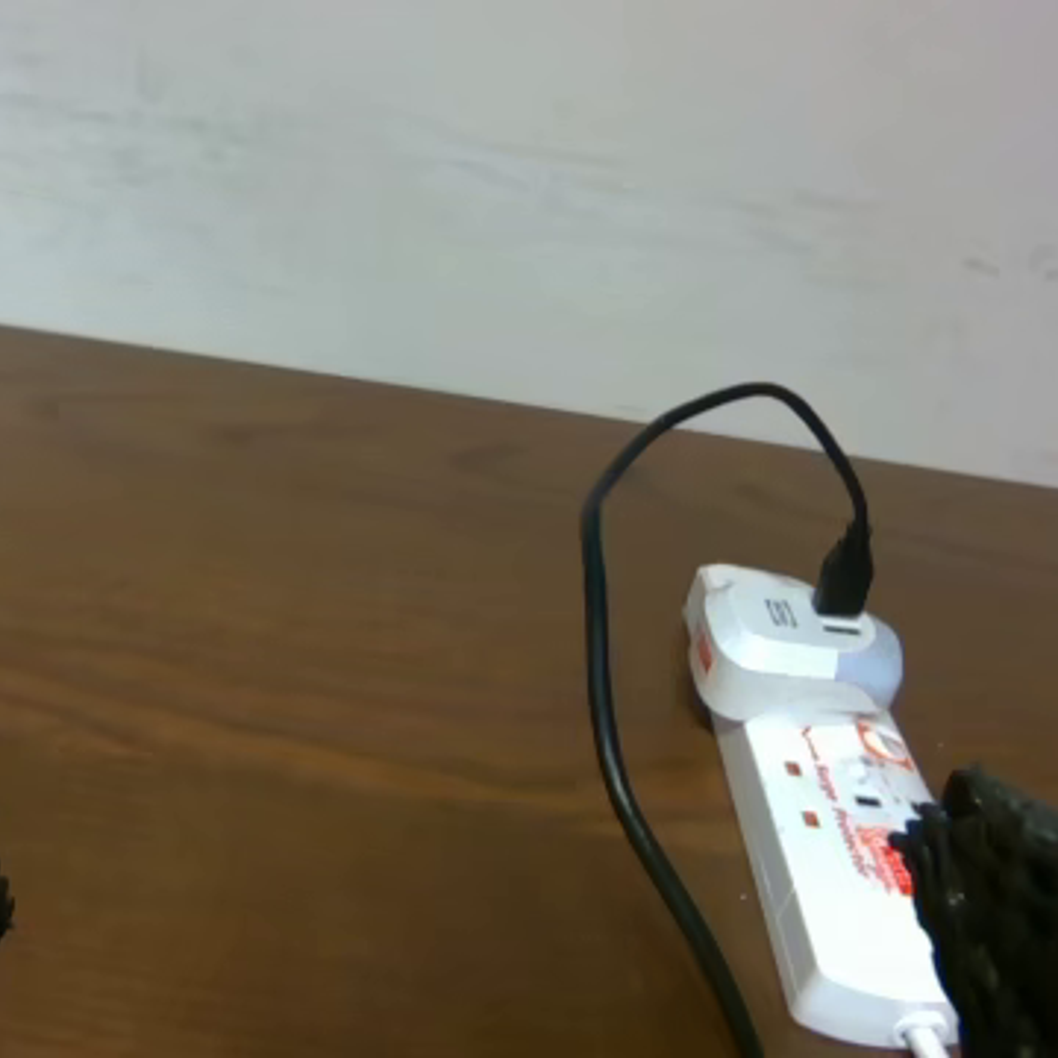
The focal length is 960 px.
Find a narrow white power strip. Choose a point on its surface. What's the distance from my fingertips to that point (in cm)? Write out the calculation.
Where the fingertips would meet: at (424, 875), depth ≈ 9.5 cm
Narrow white power strip: at (797, 671), depth ≈ 34.2 cm
Ahead = object depth - fingertip depth = 34.2 - 9.5 = 24.7 cm
Right of the fingertips ≈ 13.4 cm
Down from the fingertips ≈ 1.8 cm
Straight-line distance = √(ahead² + right² + down²) = √(24.7² + 13.4² + 1.8²) = 28.2 cm
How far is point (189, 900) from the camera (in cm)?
28.0
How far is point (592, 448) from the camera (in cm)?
58.6
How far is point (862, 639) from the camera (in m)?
0.353
